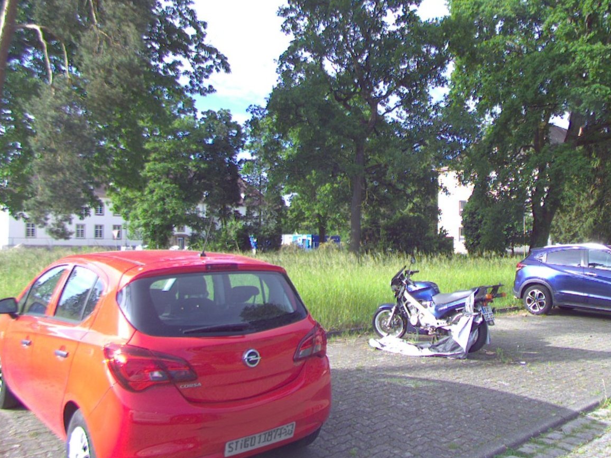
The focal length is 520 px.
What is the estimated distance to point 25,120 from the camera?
22587mm

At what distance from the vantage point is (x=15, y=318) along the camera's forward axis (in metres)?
4.70

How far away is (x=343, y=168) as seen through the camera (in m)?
28.4

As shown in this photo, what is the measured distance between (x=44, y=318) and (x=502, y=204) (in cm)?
3112

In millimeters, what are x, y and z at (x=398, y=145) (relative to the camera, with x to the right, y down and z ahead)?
(4477, -3809, 24691)

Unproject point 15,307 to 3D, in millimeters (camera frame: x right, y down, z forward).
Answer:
(-2549, 676, 4891)

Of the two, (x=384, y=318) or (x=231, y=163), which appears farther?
(x=231, y=163)

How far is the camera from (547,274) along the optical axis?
1124 cm

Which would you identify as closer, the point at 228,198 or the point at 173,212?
the point at 173,212

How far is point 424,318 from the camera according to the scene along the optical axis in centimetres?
767

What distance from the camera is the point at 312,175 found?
25673mm

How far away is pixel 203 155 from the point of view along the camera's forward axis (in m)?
59.6

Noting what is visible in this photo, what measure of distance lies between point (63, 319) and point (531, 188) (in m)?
29.0

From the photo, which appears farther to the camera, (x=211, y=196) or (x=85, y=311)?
(x=211, y=196)

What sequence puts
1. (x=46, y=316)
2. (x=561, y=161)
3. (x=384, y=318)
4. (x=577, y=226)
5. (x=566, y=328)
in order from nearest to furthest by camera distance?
1. (x=46, y=316)
2. (x=384, y=318)
3. (x=566, y=328)
4. (x=561, y=161)
5. (x=577, y=226)

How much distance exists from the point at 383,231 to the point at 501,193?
31.1ft

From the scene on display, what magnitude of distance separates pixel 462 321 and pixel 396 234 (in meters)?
30.7

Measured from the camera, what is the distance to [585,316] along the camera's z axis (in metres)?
11.0

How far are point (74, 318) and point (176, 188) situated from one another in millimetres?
46694

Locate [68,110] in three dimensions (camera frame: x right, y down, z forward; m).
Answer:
(-8.56, -4.14, 20.08)

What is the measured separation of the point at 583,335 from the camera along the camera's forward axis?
849 cm

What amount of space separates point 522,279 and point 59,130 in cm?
1656

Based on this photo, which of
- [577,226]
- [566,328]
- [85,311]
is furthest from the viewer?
[577,226]
